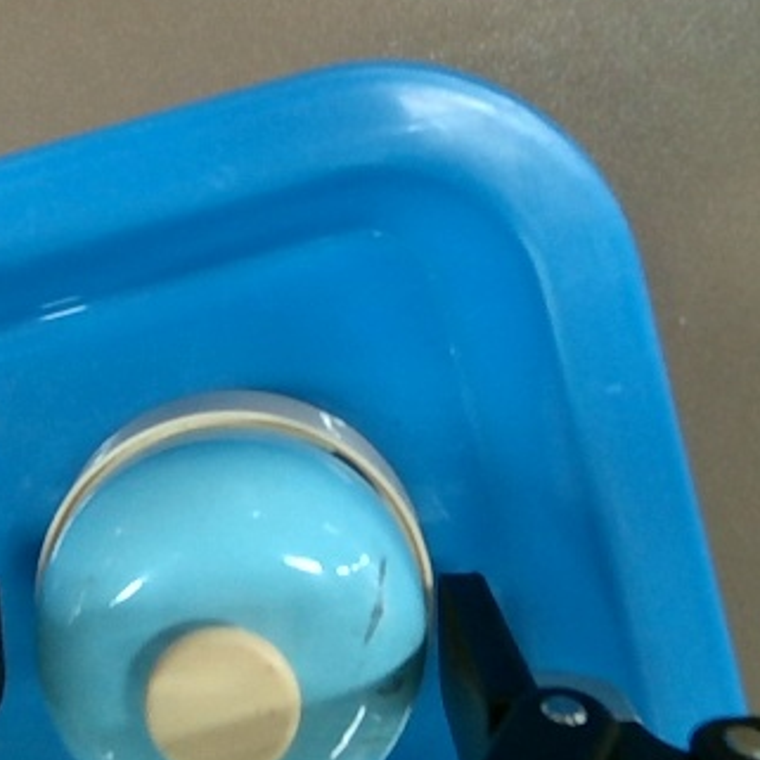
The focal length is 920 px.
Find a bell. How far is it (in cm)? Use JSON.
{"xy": [223, 635], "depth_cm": 11.8}
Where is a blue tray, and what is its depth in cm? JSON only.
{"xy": [223, 138], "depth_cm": 12.1}
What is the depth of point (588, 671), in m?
0.144
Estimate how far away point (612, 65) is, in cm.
15.2
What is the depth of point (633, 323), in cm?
12.3
